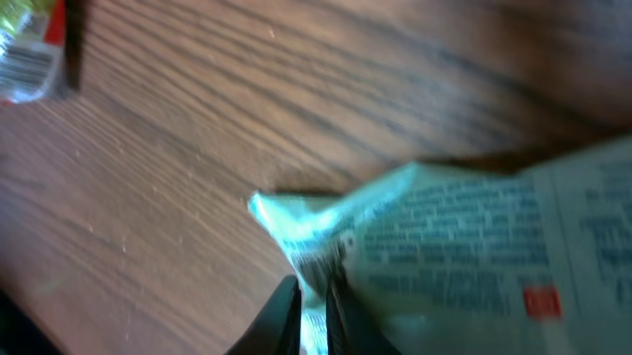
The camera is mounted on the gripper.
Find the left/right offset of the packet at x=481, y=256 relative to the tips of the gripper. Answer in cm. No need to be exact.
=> 4 cm right, roughly.
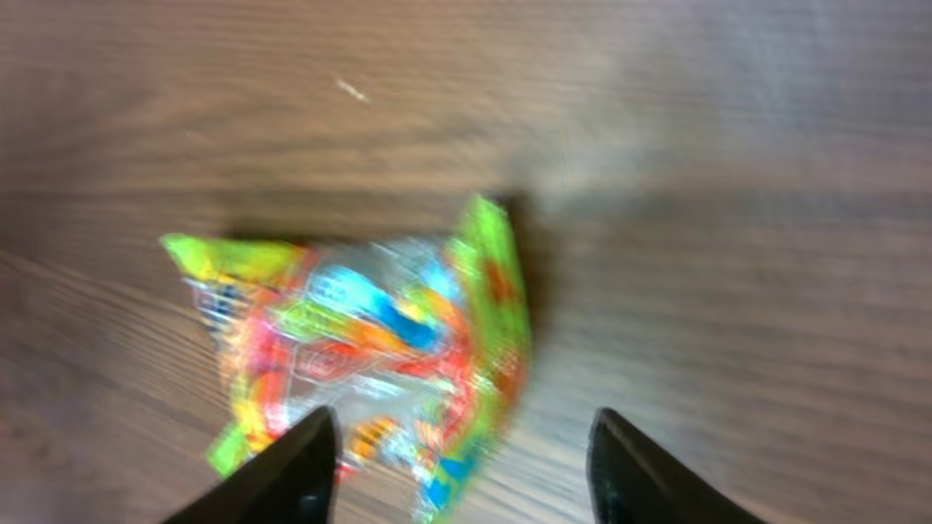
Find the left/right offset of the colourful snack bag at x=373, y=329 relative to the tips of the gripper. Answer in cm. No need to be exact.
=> 3 cm left, roughly.
